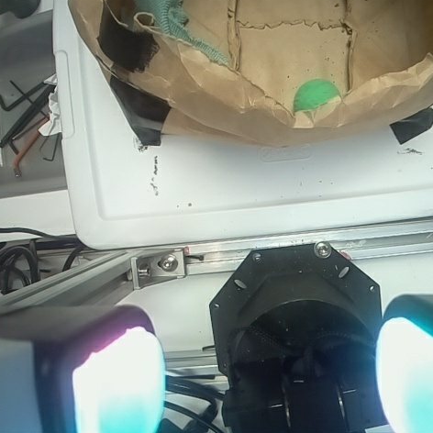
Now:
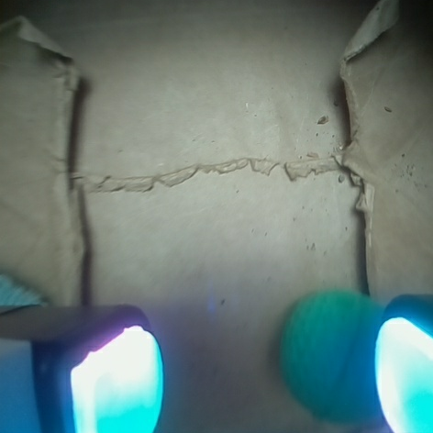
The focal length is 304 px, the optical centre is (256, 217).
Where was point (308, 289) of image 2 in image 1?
[323, 75]
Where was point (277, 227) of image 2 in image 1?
[313, 48]
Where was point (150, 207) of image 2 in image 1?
[263, 36]
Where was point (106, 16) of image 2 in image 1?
out of view
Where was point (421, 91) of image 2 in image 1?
out of view
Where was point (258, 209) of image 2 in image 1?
[306, 40]
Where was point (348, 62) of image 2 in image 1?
out of view
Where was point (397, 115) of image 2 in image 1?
[371, 3]
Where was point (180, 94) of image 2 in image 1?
out of view
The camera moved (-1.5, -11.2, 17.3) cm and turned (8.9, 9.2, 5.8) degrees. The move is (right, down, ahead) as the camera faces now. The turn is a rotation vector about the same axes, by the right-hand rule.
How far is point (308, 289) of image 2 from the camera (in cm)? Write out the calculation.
Match in image 1: (323, 75)
Lens distortion: small
With the camera's turn undone = (323, 75) rotated by (-8.9, -9.2, -5.8) degrees = (260, 128)
Parallax in y = 128 − 289 = -161 px
Pixels from centre = 128 − 217 = -89 px
Depth = (focal length × move down − pixels from centre × move ahead) ÷ parallax = (304 × (-11.2) − (-89) × 17.3) ÷ (-161) = (-3404.8 − (-1539.7)) ÷ (-161) = -1865.1 ÷ (-161) = 11.6 cm
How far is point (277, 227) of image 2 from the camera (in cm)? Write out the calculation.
Match in image 1: (313, 48)
Lens distortion: too large to triangulate
Estimated depth ≈ 11.2 cm
